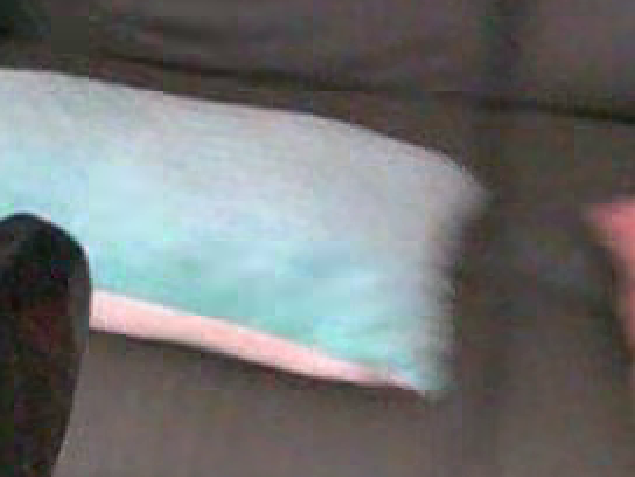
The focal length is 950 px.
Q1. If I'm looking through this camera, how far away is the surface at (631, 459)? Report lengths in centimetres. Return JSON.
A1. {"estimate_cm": 51.8}

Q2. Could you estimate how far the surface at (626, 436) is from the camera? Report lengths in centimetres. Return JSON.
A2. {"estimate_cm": 52.9}

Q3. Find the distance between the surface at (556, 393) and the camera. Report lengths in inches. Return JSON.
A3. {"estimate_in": 21.7}

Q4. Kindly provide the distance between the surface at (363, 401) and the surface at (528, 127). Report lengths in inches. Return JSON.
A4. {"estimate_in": 15.4}

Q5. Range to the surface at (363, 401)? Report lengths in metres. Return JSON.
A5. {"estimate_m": 0.525}

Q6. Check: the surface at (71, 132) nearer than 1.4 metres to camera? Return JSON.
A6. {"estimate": true}

